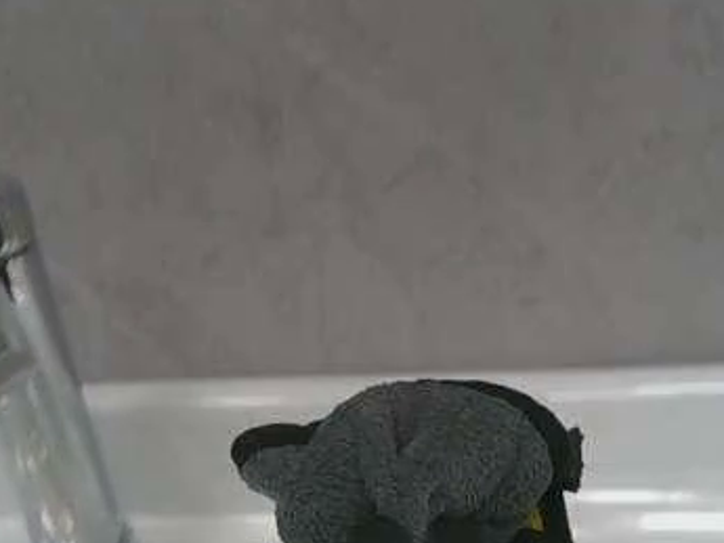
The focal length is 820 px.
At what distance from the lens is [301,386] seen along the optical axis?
41.3 centimetres

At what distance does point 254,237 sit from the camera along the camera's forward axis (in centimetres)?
40.2

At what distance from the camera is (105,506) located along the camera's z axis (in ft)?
1.250

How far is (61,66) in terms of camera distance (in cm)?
38.4

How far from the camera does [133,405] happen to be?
41.6 cm

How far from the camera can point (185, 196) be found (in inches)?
15.67

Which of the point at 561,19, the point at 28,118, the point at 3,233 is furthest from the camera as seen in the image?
the point at 28,118

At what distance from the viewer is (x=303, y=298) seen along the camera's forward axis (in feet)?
1.343

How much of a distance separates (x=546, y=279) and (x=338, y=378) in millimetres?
115

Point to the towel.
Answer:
(412,460)

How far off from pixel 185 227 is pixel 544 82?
0.181 m

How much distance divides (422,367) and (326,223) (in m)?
0.089

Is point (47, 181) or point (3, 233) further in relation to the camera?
point (47, 181)

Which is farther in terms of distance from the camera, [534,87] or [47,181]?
[47,181]

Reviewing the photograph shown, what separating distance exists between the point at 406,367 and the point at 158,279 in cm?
13.3

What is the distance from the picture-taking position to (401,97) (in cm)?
37.5

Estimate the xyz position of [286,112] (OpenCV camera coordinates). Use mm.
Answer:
(-35, -72, 381)

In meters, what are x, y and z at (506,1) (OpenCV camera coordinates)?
(0.061, -0.115, 0.359)
